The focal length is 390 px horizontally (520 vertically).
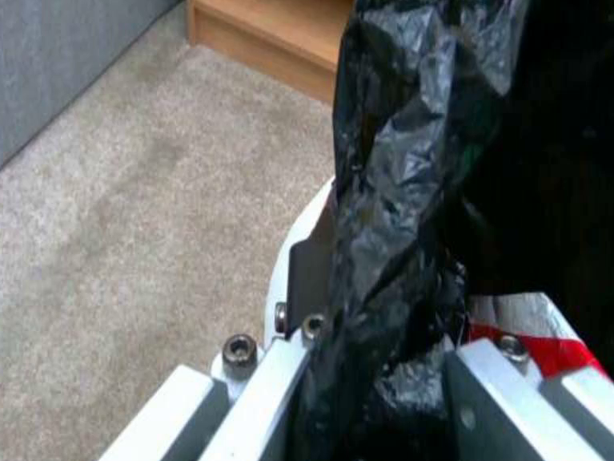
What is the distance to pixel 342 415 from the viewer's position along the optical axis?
83mm

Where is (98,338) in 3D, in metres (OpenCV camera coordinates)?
(-0.217, 0.084, 0.406)

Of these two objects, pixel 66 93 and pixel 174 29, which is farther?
pixel 174 29

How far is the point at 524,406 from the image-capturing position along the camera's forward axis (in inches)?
2.89

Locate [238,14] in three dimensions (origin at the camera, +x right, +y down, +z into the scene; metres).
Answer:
(-0.117, -0.278, 0.673)

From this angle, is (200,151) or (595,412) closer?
(595,412)

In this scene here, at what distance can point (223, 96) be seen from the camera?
657 mm

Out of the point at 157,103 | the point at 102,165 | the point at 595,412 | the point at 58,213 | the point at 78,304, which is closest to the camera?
the point at 595,412

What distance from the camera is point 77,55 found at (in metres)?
0.566

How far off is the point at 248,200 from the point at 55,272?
0.776 feet

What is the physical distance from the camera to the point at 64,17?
527 millimetres

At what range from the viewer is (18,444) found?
1.128 ft

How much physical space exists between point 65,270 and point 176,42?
0.402 metres

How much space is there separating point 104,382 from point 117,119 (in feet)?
1.055

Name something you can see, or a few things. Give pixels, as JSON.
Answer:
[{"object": "black bag", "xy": [422, 147]}]

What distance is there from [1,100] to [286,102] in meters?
0.395

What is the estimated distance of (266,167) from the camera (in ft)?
1.908

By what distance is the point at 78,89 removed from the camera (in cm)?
58.3
